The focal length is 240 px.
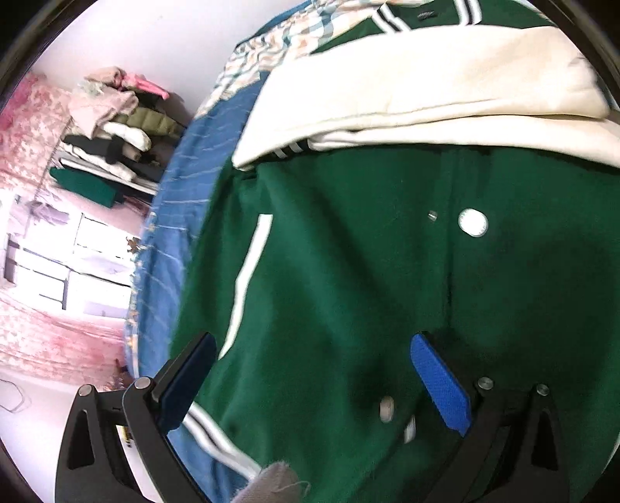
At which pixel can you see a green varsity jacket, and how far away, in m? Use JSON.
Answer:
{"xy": [349, 271], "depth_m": 0.139}

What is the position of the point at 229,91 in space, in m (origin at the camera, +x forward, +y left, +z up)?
(0.476, 0.218, 0.442)

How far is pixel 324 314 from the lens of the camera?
144 mm

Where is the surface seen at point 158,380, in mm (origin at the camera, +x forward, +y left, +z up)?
(63, 54, -42)

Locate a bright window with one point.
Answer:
(70, 271)

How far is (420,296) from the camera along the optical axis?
0.362ft

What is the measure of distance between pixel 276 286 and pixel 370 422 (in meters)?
0.115

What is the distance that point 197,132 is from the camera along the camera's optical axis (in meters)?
0.486

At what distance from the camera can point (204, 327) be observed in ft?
0.711

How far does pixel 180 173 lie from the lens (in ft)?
1.546

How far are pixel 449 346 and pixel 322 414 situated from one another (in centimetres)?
8.4

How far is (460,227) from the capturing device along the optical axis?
0.345 feet

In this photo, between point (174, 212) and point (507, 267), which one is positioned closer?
point (507, 267)

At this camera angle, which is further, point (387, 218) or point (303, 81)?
point (303, 81)

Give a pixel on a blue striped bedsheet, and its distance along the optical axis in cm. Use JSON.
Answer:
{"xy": [182, 240], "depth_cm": 34.5}

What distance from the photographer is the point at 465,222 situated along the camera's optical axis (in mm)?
104

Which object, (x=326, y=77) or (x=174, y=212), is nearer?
(x=326, y=77)

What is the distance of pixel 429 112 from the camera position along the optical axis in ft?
0.416

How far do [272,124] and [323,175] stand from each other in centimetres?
10.7

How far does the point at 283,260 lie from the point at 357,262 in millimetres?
65
